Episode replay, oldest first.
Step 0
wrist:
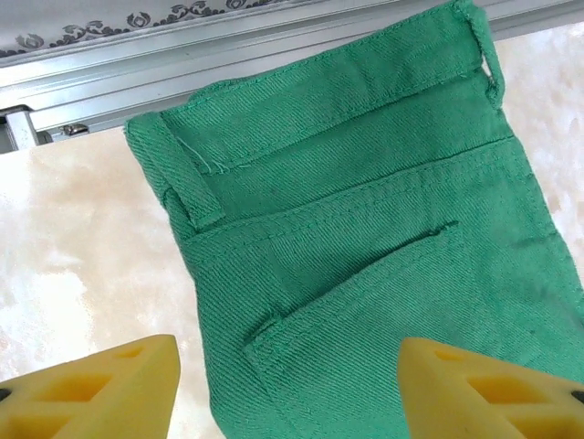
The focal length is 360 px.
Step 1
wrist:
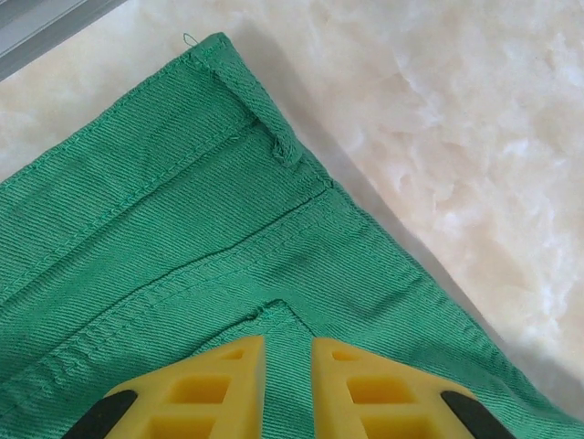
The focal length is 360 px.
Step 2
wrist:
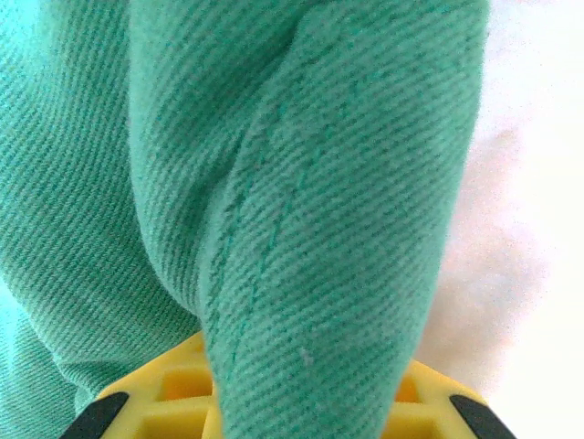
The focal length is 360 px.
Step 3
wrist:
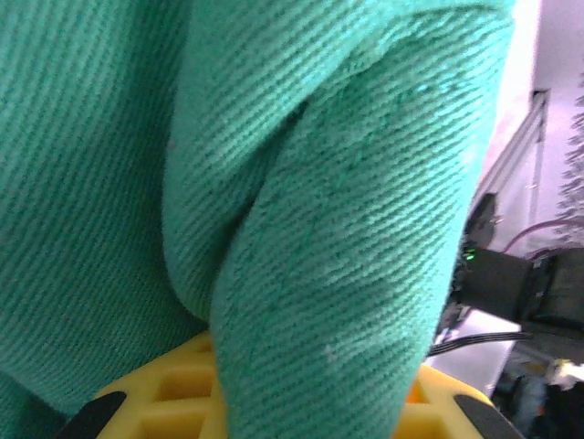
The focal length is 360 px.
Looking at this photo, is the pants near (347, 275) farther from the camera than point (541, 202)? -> No.
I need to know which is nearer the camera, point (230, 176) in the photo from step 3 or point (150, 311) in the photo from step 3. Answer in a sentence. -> Point (230, 176) in the photo from step 3 is closer.
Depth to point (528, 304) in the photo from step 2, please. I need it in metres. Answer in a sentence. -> Its depth is about 0.078 metres.
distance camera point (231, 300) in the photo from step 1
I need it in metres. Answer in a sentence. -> It's about 0.160 metres away.
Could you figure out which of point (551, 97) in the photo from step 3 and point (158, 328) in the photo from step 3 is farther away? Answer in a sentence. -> Point (551, 97) in the photo from step 3, it's more distant.
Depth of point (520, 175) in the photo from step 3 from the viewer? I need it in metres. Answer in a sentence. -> That's 0.507 metres.
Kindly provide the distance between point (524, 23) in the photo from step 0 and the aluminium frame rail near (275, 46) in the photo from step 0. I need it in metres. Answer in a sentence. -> That's roughly 0.175 metres.
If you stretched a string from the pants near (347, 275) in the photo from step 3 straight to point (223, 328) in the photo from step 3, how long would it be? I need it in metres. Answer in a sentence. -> It's about 0.024 metres.
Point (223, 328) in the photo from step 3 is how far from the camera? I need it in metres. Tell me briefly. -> Depth: 0.063 metres.
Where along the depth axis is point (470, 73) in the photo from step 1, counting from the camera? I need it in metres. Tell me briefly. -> Approximately 0.194 metres.
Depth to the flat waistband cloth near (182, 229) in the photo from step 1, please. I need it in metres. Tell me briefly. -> Maybe 0.152 metres.
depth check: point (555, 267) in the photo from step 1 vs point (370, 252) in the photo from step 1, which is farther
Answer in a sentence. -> Point (555, 267) in the photo from step 1 is further away.
